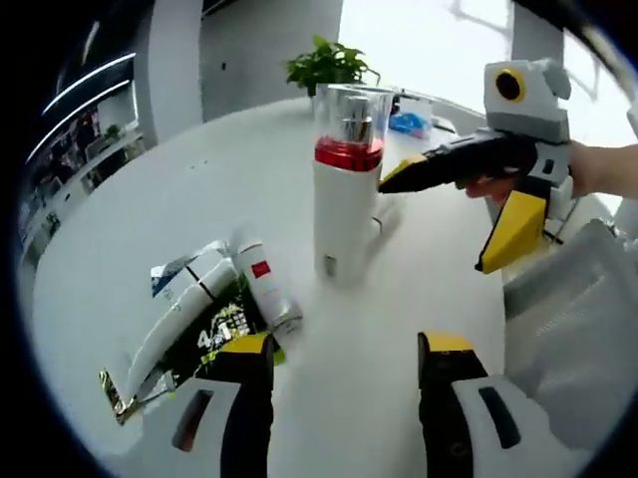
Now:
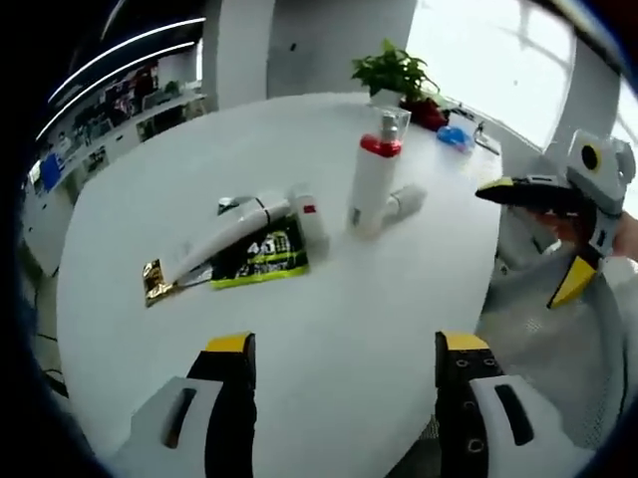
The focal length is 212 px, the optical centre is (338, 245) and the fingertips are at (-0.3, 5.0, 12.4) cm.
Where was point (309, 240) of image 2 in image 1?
[271, 317]
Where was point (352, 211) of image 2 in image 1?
[323, 260]
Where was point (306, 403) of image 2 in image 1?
out of view
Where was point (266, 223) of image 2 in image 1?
[210, 300]
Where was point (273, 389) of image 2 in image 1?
out of view
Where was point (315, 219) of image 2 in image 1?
[271, 283]
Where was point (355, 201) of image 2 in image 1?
[323, 244]
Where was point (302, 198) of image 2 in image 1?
[248, 251]
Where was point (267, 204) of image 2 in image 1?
[202, 273]
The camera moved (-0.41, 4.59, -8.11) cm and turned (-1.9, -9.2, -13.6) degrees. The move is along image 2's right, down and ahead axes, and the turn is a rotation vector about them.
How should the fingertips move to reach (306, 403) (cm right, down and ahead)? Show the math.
Same point in image 1: out of view, so can't triangulate
Depth ≈ 14.2 cm
Right of the camera ≈ -2.7 cm
Down from the camera ≈ 13.6 cm
From the fingertips = (right, down, depth) − fingertips = (-2.7, 13.6, 14.2) − (-0.3, 5.0, 12.4) = (-2.4, 8.6, 1.8) cm
Would the fingertips close on that exact spot? no
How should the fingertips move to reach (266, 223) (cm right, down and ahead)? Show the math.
Same point in image 1: (210, 300)
Lens distortion: too large to triangulate
Depth ≈ 25.4 cm
Right of the camera ≈ -9.0 cm
Down from the camera ≈ -2.7 cm
From the fingertips = (right, down, depth) − fingertips = (-9.0, -2.7, 25.4) − (-0.3, 5.0, 12.4) = (-8.7, -7.7, 13.0) cm
Would the fingertips close on that exact spot? no
